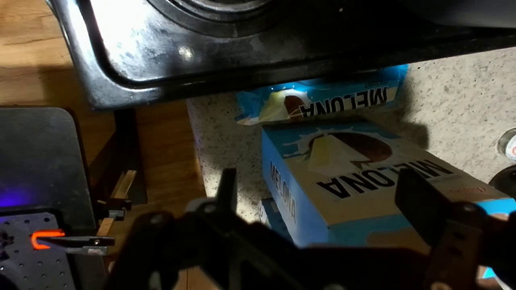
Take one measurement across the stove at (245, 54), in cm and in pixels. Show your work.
Physical span: about 38.3 cm
Opposite edges: (71, 54), (456, 54)
Span in the image = 456 - 71 = 385 px
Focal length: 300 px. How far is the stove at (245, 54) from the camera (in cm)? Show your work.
Distance from the camera = focal length * physical span / span in the image = 300 * 38.3 / 385 = 29.8 cm
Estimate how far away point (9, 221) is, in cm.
43.1
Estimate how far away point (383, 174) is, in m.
0.24
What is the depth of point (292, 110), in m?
0.33
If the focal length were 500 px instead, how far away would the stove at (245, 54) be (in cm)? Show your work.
Distance from the camera = focal length * physical span / span in the image = 500 * 38.3 / 385 = 49.7 cm
